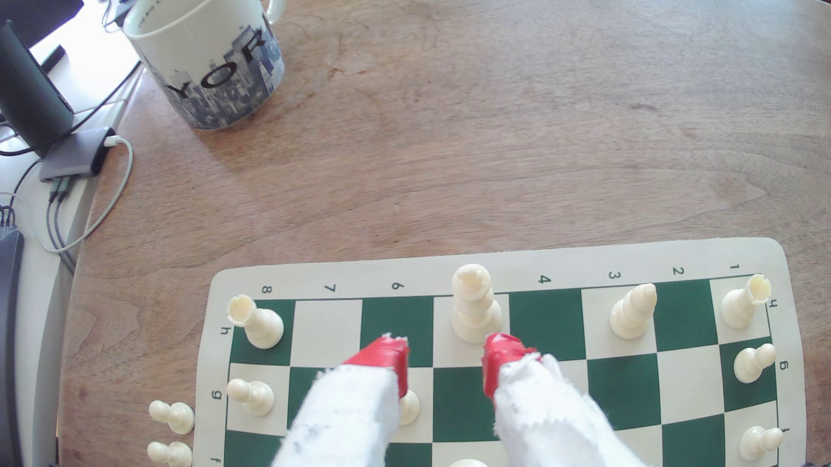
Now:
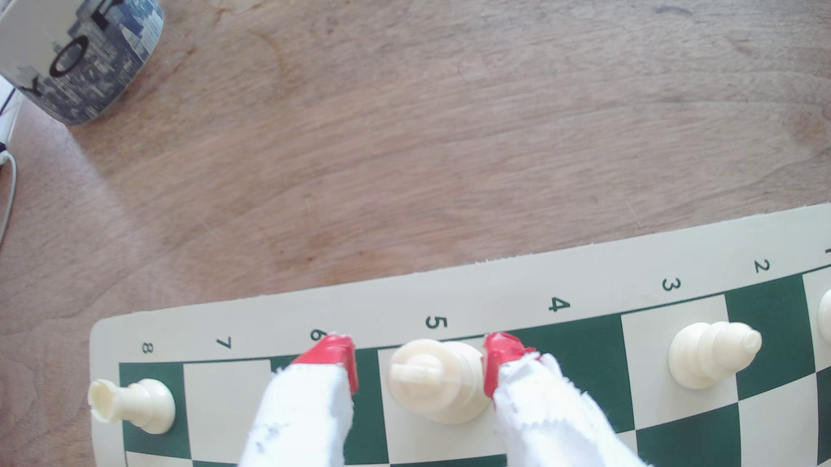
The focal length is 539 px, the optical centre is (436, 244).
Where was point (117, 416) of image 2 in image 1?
[248, 322]
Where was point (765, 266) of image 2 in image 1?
[680, 271]
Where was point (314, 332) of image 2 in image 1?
[395, 284]
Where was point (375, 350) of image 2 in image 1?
[432, 297]
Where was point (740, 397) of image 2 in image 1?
[658, 350]
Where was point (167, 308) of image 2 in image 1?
[287, 263]
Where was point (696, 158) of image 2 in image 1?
[641, 204]
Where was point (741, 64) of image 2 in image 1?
[687, 145]
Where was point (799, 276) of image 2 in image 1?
[706, 281]
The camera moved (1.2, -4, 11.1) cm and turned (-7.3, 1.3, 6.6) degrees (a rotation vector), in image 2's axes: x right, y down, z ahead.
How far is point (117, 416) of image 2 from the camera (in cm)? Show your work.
Match in image 1: (248, 322)
Lens distortion: too large to triangulate
Estimated depth ~ 13.6 cm
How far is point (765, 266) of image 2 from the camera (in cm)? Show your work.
Match in image 1: (680, 271)
Lens distortion: too large to triangulate
Estimated depth ~ 14.9 cm
